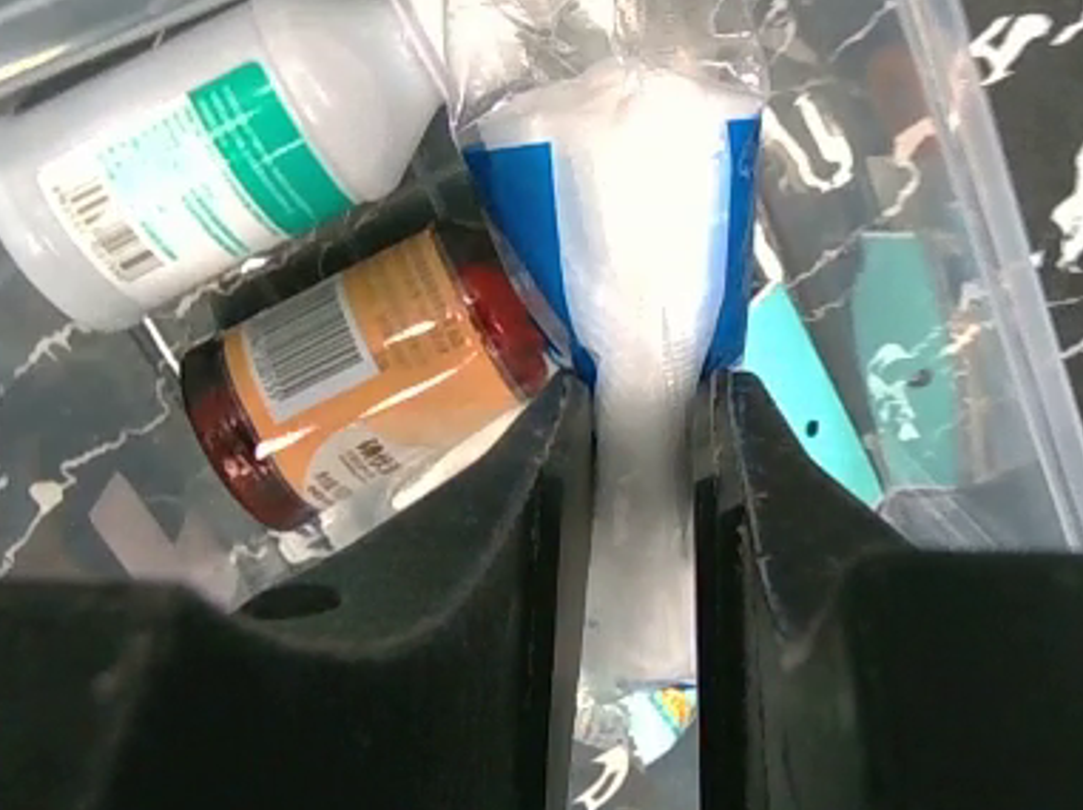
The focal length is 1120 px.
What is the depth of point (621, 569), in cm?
14.4
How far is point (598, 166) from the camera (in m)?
0.131
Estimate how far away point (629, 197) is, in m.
0.132
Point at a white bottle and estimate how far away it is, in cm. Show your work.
Position in the image: (282, 115)
Endpoints: (9, 250), (416, 46)
Size in the image = √((416 − 9)² + (250 − 46)²) = 455 px
Real size ≈ 8.0 cm
Depth = focal length × real size / size in the image = 1120 × 8.0 / 455 = 19.7 cm
